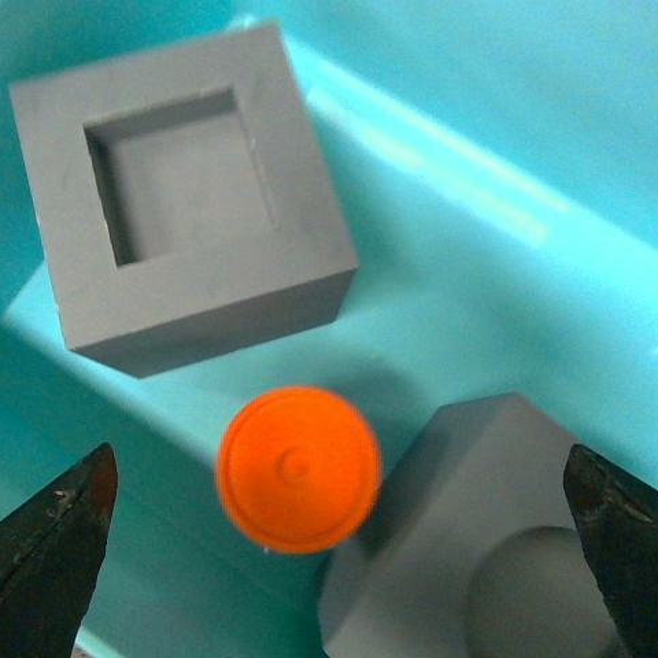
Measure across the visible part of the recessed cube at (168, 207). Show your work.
Actual size ≈ 8.9 cm
Edge pixels: (42, 238), (325, 169)
Size in the image = √((325 - 42)² + (238 - 169)²) = 291 px
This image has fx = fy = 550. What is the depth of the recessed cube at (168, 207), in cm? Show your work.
Depth = focal length · actual size / size in the image = 550 · 8.9 / 291 = 16.8 cm
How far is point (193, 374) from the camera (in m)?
0.237
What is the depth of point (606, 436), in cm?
23.0
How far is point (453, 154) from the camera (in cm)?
25.6
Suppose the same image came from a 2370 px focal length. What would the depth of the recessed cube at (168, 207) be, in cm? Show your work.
Depth = focal length · actual size / size in the image = 2370 · 8.9 / 291 = 72.5 cm
